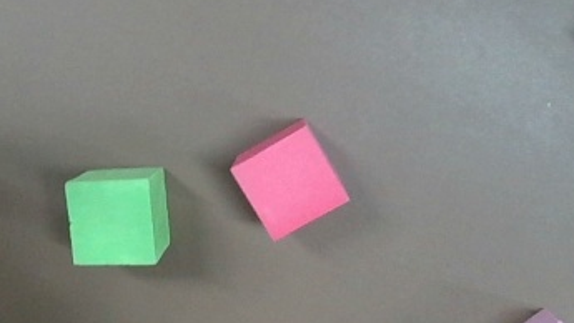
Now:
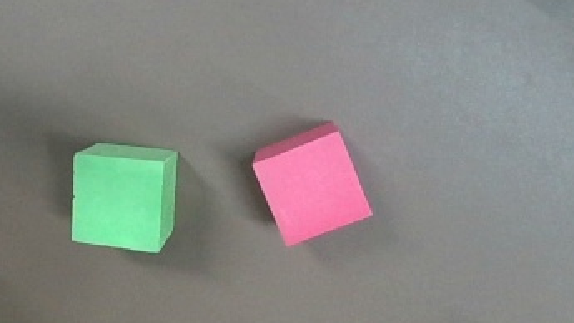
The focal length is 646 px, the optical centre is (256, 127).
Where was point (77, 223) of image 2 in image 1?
[77, 248]
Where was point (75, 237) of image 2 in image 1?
[77, 261]
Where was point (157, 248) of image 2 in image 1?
[154, 260]
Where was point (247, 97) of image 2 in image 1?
[220, 107]
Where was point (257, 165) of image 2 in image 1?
[235, 169]
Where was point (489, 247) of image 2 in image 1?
[470, 215]
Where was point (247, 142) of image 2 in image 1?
[226, 149]
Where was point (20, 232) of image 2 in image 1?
[28, 264]
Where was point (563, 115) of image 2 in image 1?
[519, 81]
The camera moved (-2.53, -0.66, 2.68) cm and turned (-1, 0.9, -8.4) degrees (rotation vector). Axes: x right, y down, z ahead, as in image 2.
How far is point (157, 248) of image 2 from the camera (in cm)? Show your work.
Same point in image 1: (154, 260)
Lens distortion: small
Without the rotation = (154, 260) rotated by (1, -0.9, 8.4) degrees = (126, 232)
Shift in x = 126 - 157 = -31 px
Pixels from centre = 126 - 256 = -130 px
Depth = (focal length · move right - pixels from centre · move ahead) / shift = (646 · (-2.53) - (-130) · 2.68) / (-31) = (-1634.38 - (-348.4)) / (-31) = -1285.98 / (-31) = 41.5 cm
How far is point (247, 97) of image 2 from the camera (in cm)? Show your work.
Same point in image 1: (220, 107)
Lens distortion: small
Without the rotation = (220, 107) rotated by (1, -0.9, 8.4) degrees = (214, 90)
Shift in x = 214 - 247 = -33 px
Pixels from centre = 214 - 256 = -42 px
Depth = (focal length · move right - pixels from centre · move ahead) / shift = (646 · (-2.53) - (-42) · 2.68) / (-33) = (-1634.38 - (-112.56)) / (-33) = -1521.82 / (-33) = 46.1 cm
